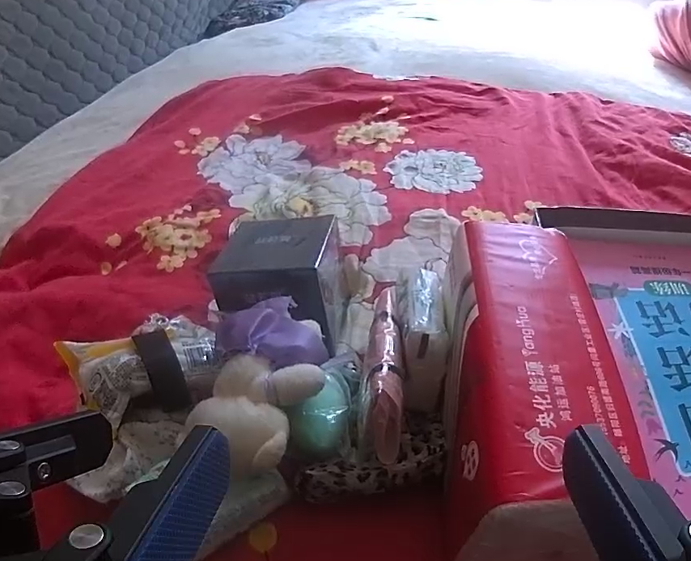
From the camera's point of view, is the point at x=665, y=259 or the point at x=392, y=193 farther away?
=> the point at x=392, y=193
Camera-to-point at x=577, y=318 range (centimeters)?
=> 22.3 cm
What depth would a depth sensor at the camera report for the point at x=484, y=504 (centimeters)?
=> 16.2 cm
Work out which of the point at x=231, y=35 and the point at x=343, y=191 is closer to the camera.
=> the point at x=343, y=191
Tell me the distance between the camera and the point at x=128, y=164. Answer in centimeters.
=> 57.6 cm
